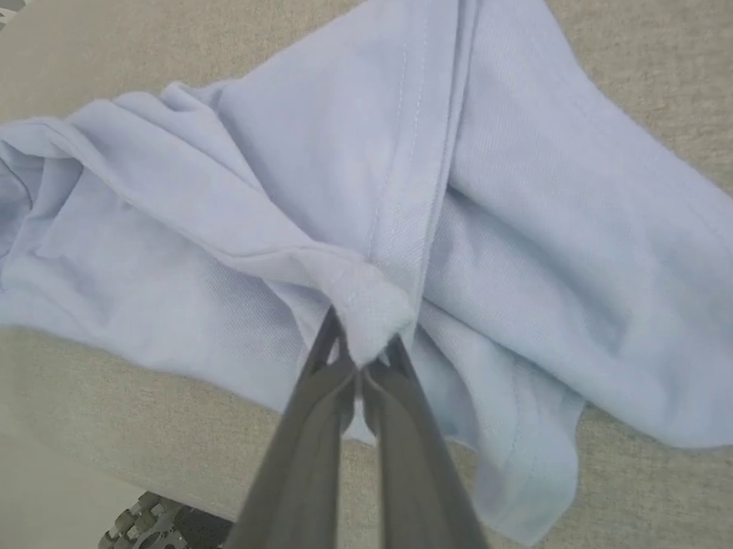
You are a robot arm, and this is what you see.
| the spot at column 305, row 222 camera depth | 147 millimetres |
| the spot at column 315, row 69 distance from viewpoint | 158 millimetres |
| sensor-to-spot at column 517, row 152 distance | 121 millimetres |
